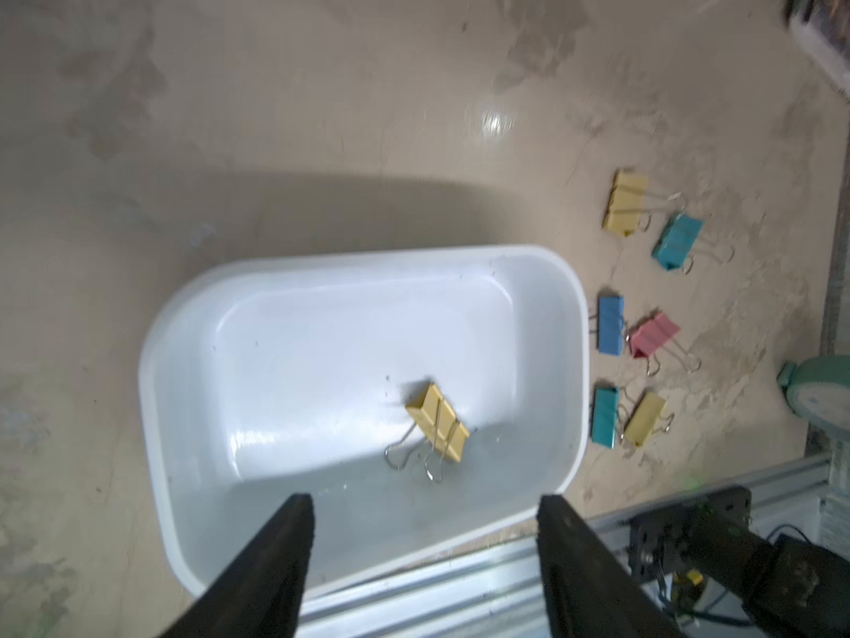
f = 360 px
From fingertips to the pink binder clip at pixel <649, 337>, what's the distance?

~13.9 inches

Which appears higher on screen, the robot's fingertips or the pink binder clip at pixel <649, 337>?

the pink binder clip at pixel <649, 337>

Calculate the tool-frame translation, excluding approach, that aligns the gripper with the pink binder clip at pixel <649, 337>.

right by 8.9 inches, down by 4.0 inches

